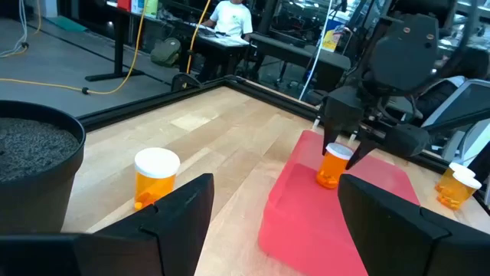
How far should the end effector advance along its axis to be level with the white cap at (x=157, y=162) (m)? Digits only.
0.131

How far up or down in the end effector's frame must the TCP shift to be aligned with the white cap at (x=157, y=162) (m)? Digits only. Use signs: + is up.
-0.050

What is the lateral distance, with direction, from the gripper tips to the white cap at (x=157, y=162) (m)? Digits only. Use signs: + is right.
-0.102

